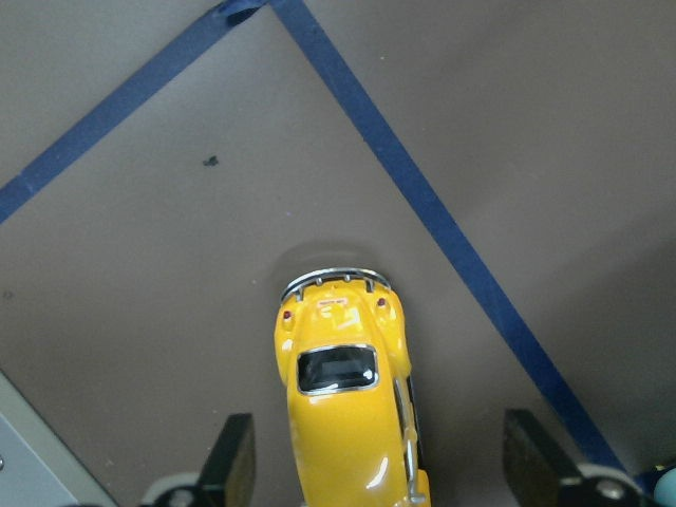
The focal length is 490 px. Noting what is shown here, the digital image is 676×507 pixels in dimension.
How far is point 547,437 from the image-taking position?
13.0cm

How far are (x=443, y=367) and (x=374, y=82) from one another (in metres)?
0.11

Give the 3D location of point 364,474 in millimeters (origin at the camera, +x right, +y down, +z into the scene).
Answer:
(7, 71, 155)

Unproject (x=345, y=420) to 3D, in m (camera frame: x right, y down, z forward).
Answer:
(0.000, 0.054, 0.155)

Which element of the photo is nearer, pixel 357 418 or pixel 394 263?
pixel 357 418

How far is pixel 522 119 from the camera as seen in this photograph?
0.559 ft

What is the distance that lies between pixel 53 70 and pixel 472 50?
15.4 cm

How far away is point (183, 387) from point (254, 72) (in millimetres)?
130

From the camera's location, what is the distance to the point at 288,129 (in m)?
0.18

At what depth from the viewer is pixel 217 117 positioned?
0.18 metres

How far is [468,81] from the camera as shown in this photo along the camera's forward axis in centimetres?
17.0

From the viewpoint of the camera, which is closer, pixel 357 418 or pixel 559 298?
pixel 357 418

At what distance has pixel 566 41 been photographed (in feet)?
0.54

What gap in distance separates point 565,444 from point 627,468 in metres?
0.03

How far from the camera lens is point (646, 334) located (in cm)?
18.1

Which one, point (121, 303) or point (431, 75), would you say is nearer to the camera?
point (431, 75)

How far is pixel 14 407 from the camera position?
20.8cm

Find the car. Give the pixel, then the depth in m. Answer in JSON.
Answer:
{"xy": [344, 411], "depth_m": 0.155}
